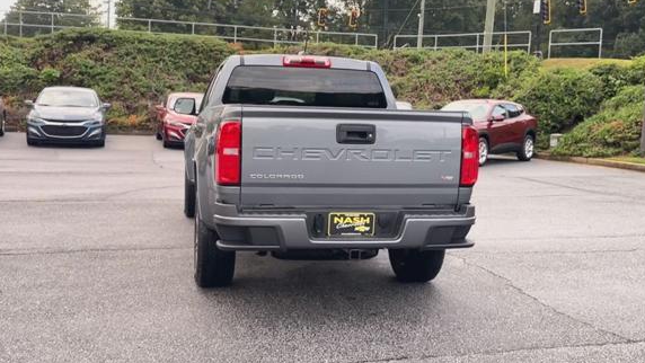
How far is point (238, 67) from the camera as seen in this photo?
6408 millimetres

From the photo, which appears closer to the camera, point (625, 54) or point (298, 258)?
point (298, 258)

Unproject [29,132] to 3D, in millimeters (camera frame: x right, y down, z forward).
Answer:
(-7596, -1275, 18191)

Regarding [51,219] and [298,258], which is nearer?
[298,258]

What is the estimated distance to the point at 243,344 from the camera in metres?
4.41

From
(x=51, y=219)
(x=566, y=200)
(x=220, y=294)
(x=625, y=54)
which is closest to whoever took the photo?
(x=220, y=294)

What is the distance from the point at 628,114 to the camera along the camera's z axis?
19.7m

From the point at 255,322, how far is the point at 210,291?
2.83 ft

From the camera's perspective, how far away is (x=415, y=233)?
4.84 m

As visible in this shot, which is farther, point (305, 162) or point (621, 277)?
point (621, 277)

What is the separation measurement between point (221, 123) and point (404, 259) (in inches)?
88.5

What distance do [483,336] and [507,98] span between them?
20490mm

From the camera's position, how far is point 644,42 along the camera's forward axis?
205ft

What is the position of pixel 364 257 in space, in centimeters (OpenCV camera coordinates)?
(31, 56, 513)

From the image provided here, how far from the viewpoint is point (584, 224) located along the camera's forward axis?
9.19 m

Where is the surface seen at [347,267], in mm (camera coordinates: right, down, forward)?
(242, 821, 6632)

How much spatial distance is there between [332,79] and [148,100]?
937 inches

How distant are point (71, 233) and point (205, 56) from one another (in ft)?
82.8

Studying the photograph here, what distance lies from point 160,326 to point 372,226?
158cm

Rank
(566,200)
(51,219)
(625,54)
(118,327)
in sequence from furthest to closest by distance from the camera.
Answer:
(625,54) → (566,200) → (51,219) → (118,327)

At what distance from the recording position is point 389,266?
6719 millimetres

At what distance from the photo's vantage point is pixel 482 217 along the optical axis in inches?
378

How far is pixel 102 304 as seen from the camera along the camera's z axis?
17.0ft
